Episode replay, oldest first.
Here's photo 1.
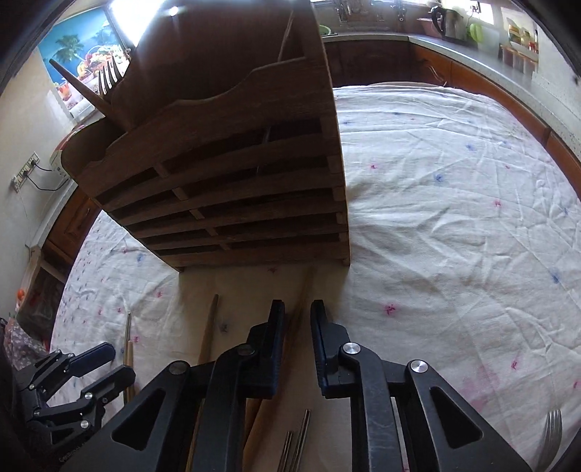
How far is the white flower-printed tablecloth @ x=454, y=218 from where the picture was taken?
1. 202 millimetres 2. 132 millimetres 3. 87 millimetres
2
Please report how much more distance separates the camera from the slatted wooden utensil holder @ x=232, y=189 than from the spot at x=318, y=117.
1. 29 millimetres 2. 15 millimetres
1
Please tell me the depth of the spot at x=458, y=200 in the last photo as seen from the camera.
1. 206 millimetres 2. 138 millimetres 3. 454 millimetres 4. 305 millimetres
2
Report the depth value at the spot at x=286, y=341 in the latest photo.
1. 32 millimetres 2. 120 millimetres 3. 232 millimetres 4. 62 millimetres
2
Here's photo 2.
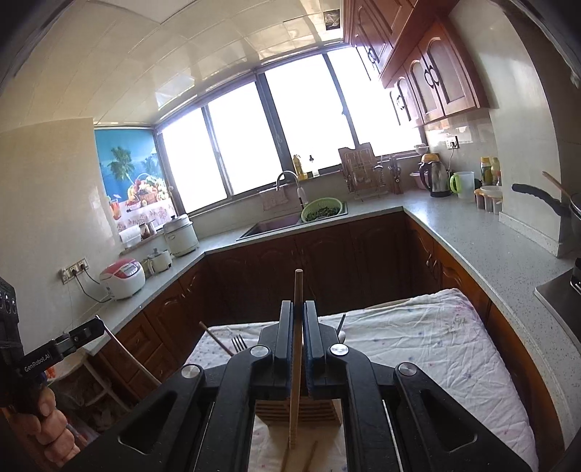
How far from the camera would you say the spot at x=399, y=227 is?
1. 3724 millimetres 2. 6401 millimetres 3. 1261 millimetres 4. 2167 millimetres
3
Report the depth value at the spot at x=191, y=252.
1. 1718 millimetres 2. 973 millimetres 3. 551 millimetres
1
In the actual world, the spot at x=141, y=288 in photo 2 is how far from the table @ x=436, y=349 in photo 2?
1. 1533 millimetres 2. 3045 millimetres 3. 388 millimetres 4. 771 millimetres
1
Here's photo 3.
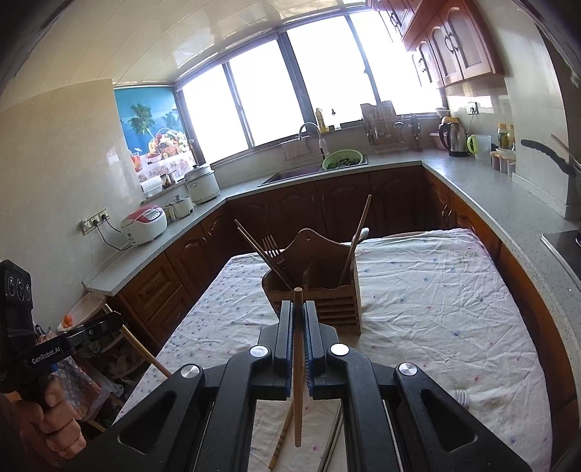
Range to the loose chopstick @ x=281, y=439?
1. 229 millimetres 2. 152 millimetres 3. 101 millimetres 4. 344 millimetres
1
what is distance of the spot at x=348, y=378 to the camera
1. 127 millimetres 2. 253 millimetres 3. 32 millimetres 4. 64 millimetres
4
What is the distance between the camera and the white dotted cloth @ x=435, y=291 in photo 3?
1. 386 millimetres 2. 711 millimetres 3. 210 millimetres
1
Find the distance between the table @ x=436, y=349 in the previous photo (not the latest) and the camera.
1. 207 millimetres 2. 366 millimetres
2
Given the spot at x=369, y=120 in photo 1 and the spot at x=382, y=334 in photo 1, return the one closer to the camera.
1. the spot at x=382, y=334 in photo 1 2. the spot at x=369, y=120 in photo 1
1
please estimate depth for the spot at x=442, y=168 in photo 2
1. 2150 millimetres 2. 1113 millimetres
2
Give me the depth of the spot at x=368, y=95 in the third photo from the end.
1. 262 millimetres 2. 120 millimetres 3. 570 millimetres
1
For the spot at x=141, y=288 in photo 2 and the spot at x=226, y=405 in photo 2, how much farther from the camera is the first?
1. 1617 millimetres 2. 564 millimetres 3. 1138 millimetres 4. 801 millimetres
3
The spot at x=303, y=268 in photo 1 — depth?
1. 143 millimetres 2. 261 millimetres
1
